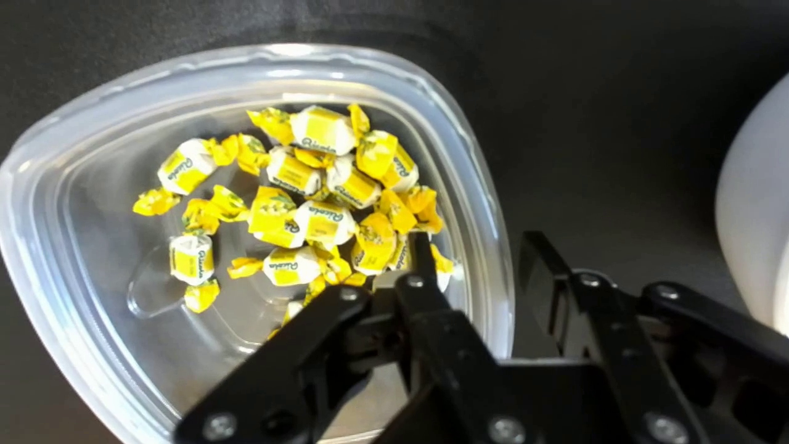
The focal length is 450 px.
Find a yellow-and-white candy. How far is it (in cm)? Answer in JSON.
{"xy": [190, 247], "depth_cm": 18.5}
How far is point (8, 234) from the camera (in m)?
0.16
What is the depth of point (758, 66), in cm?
18.1
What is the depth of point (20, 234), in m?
0.16
